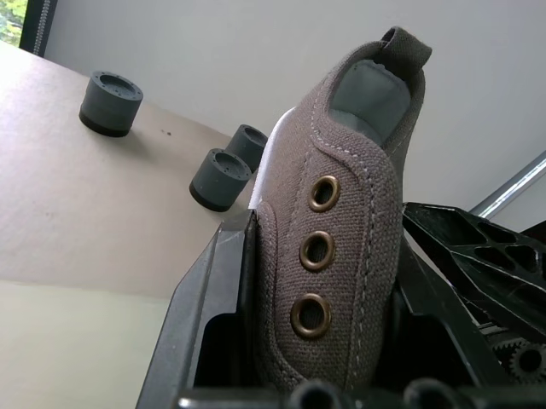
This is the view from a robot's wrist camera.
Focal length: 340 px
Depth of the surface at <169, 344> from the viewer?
5.8 centimetres.
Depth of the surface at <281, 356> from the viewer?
6.5 centimetres.
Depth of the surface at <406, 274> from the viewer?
6.5 centimetres.
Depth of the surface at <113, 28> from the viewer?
48.8 centimetres.
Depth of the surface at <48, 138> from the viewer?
31.0 centimetres.
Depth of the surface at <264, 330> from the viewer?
6.8 centimetres.
